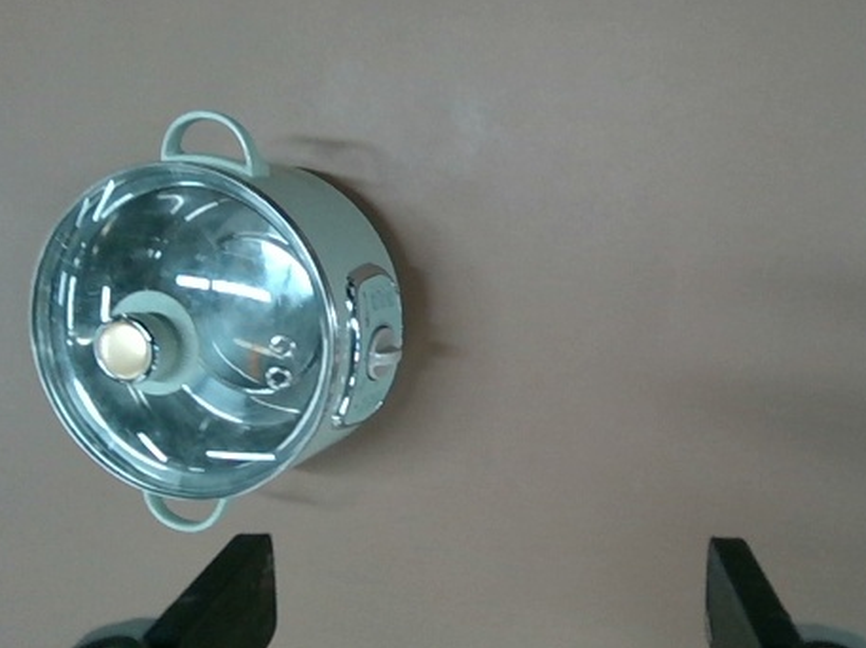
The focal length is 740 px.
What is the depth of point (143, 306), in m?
0.48
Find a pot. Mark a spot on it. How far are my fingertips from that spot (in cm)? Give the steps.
Where the fingertips would meet: pixel (490, 577), depth ≈ 16.4 cm
Pot: pixel (220, 321), depth ≈ 59.4 cm
Forward = object depth − fingertip depth = 59.4 − 16.4 = 43.0 cm
Right of the fingertips ≈ -24.6 cm
Down from the fingertips ≈ -4.5 cm
Total distance = √(forward² + right² + down²) = √(43.0² + (-24.6)² + (-4.5)²) = 49.7 cm
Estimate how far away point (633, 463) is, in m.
0.60
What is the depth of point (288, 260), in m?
0.59
